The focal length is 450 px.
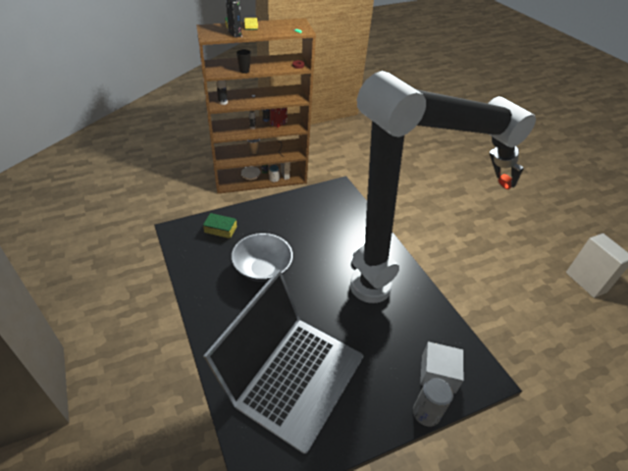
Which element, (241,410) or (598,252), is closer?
(241,410)

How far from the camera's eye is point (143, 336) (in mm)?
2263

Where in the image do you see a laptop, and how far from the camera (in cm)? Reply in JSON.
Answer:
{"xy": [282, 367], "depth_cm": 118.3}

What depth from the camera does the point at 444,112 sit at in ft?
3.275

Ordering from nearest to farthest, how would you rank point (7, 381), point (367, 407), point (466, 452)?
point (367, 407), point (7, 381), point (466, 452)

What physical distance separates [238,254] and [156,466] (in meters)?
1.069

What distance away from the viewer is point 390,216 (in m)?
1.139

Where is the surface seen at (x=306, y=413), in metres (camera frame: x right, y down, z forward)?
(-0.019, 0.432, 1.102)

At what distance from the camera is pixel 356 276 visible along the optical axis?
1.390 meters

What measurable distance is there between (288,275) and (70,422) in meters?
1.321

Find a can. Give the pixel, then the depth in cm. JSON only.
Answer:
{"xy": [433, 401], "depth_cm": 103.3}

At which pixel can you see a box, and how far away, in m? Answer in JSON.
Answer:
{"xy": [443, 365], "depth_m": 1.156}

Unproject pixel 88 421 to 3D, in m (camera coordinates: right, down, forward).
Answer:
(-0.995, 0.823, 1.943)

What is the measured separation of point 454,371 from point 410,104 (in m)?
0.661

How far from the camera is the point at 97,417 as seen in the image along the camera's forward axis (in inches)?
77.07

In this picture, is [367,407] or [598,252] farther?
[598,252]

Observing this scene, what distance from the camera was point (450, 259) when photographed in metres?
2.772

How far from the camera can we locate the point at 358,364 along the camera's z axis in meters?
1.207

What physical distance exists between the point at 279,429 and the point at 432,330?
0.517m

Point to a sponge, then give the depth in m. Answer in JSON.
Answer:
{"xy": [220, 225], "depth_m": 1.510}

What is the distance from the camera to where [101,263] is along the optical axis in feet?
8.472
